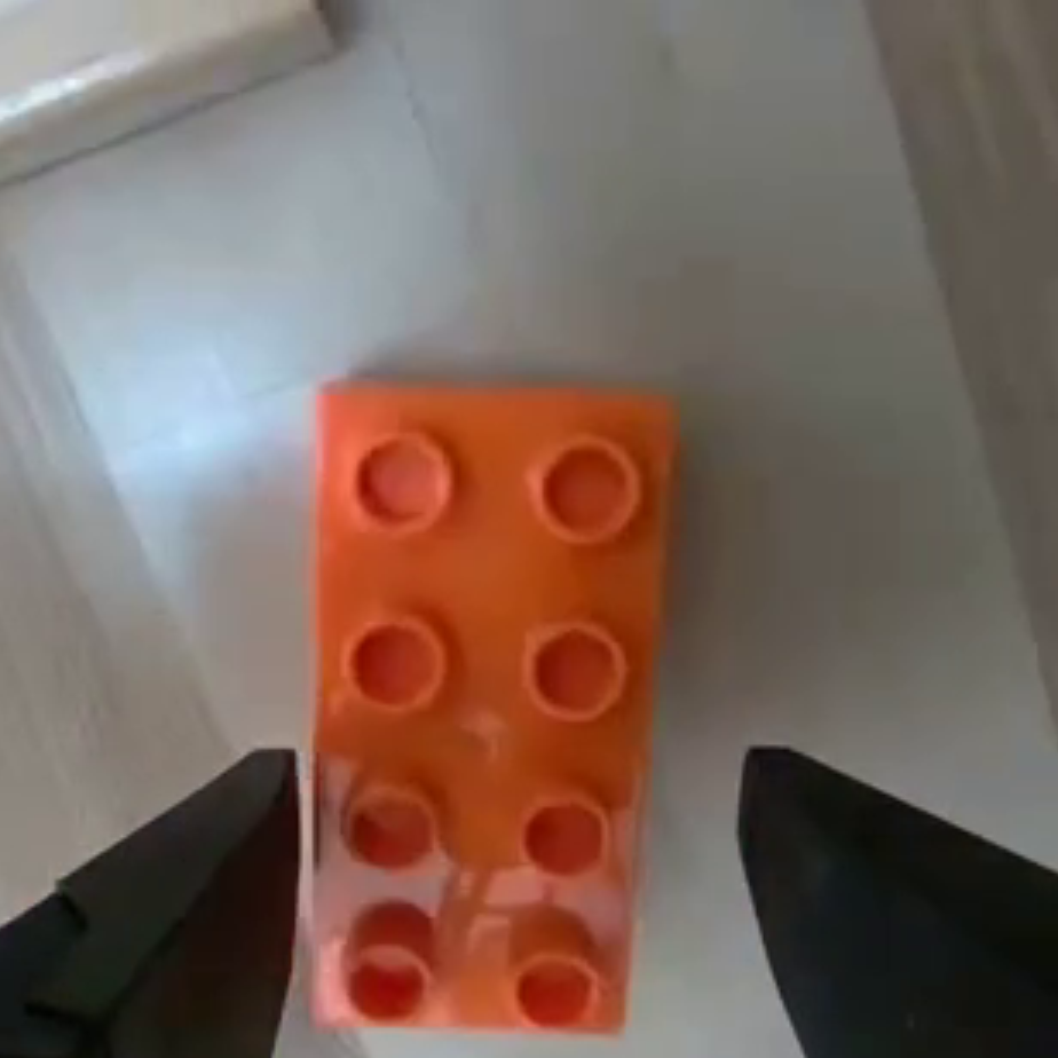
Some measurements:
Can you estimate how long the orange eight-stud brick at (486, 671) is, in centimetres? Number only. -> 6.4
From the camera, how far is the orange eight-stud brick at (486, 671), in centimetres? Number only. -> 10.6
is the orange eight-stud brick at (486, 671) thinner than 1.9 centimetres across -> No.
